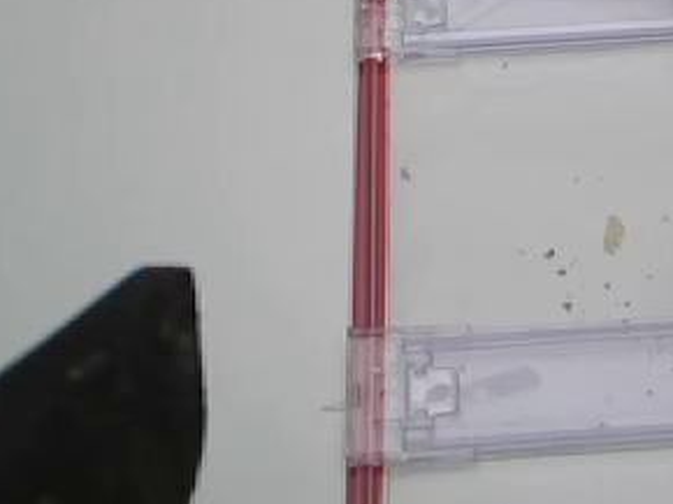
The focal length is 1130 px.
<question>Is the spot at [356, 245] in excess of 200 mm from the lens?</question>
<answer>Yes.</answer>
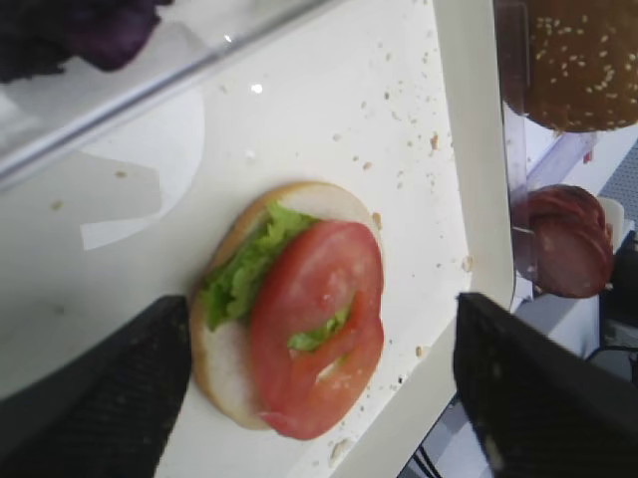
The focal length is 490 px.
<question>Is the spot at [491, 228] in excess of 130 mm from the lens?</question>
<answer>Yes.</answer>
